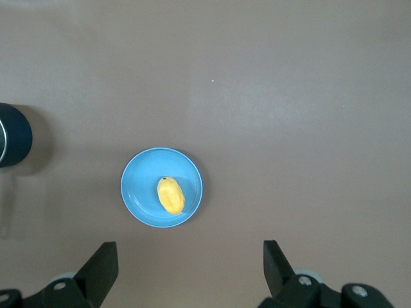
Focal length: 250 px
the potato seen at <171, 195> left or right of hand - Left.
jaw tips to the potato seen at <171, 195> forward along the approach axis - 0.395 m.
